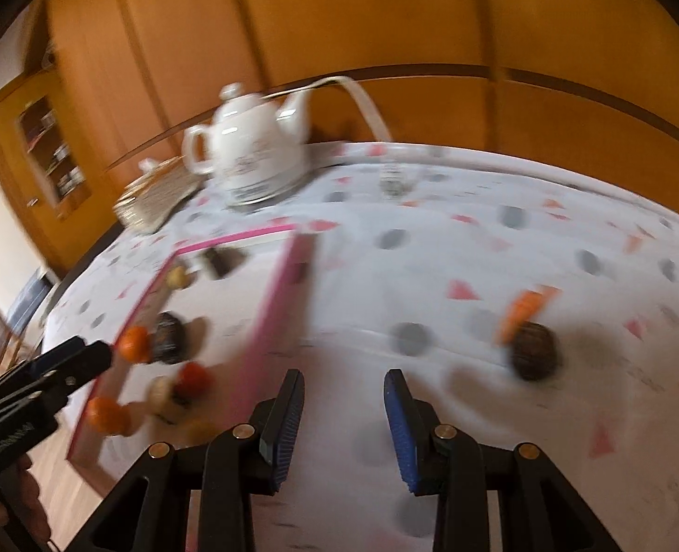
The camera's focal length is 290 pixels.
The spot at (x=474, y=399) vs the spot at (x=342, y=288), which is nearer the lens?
the spot at (x=474, y=399)

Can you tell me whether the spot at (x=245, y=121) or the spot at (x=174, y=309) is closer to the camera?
the spot at (x=174, y=309)

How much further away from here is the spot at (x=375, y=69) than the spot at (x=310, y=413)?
17.1 cm

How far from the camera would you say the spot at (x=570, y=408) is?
13.0 cm

